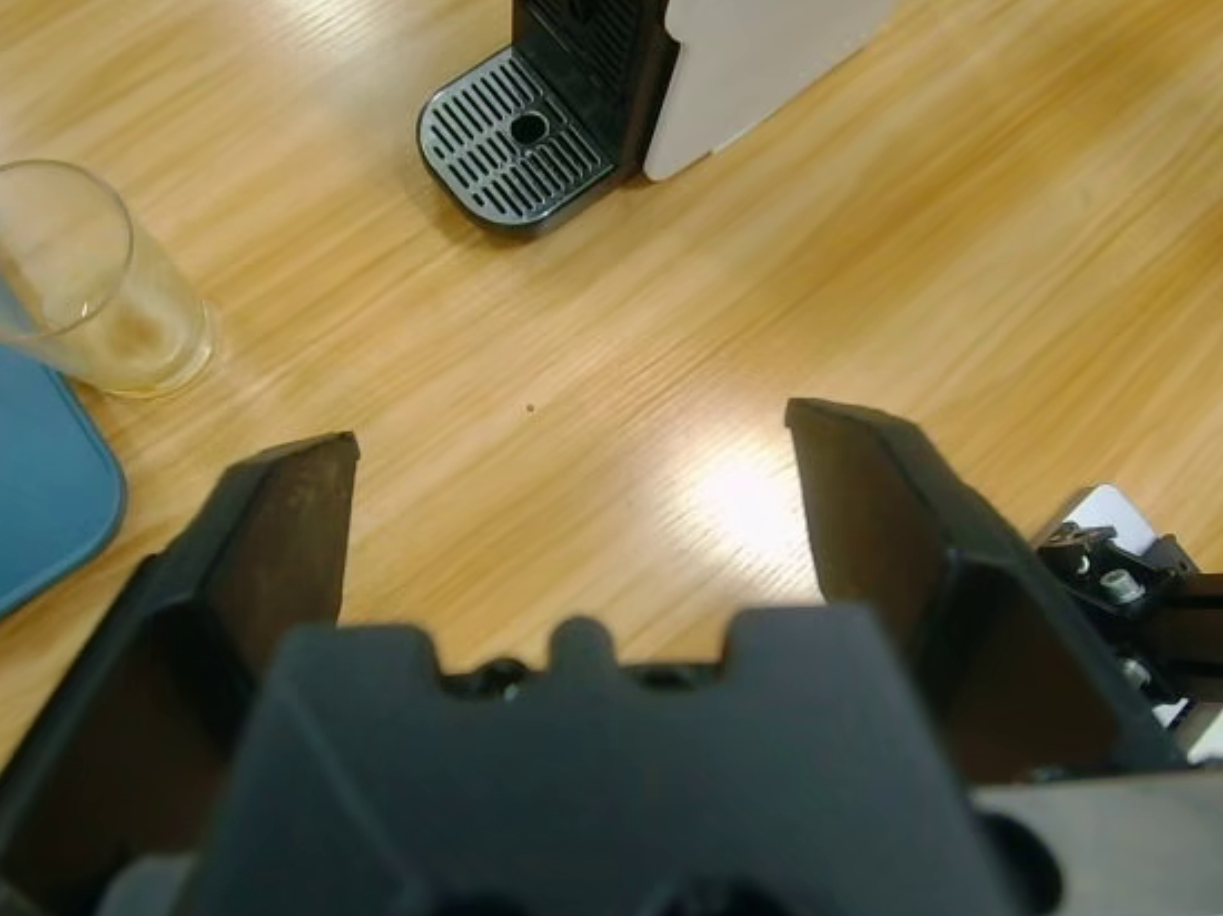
Would the drip tray near (499, 141) be too wide for fingers opened to 110 millimetres? Reply YES or NO.
NO
What camera-frame translation would place the coffee machine near (668, 25) exactly where the drip tray near (499, 141) is (left/right, up/down, forward/back)? I need it in mm.
left by 71, down by 0, forward by 82
